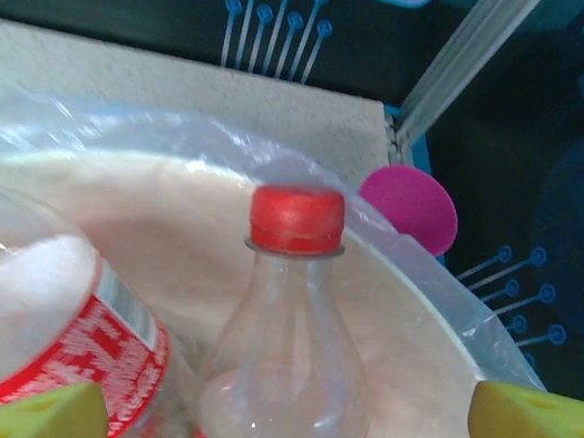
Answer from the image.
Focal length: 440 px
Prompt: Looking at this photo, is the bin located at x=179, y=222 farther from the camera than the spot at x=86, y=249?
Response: Yes

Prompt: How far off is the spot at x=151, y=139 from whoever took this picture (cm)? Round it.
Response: 15

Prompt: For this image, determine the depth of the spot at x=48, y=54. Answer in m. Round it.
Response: 0.51

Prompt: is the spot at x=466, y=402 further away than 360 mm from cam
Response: No

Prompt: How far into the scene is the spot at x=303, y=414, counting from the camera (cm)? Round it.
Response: 13

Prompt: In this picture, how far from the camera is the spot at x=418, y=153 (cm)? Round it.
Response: 62

